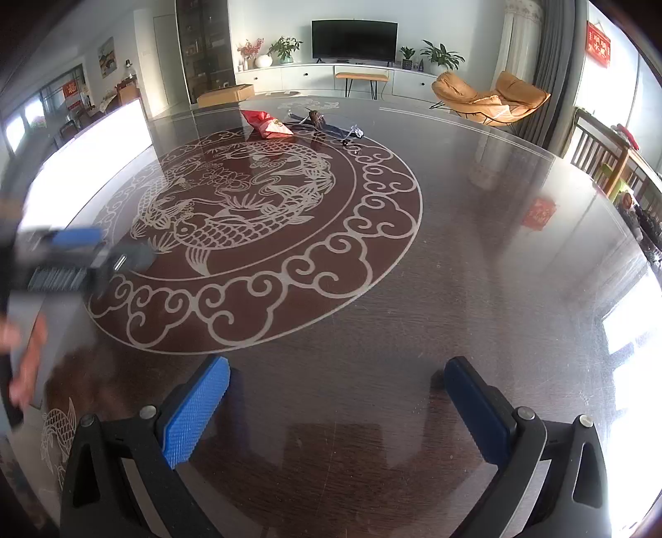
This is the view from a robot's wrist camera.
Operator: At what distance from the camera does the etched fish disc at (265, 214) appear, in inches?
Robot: 6.8 inches
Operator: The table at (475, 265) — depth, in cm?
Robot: 14.5 centimetres
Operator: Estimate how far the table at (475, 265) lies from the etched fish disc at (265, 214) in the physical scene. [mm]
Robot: 147 millimetres
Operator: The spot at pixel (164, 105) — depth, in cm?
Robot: 277.3 centimetres
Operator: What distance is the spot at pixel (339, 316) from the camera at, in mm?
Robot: 125 millimetres
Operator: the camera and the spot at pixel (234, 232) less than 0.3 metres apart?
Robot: yes
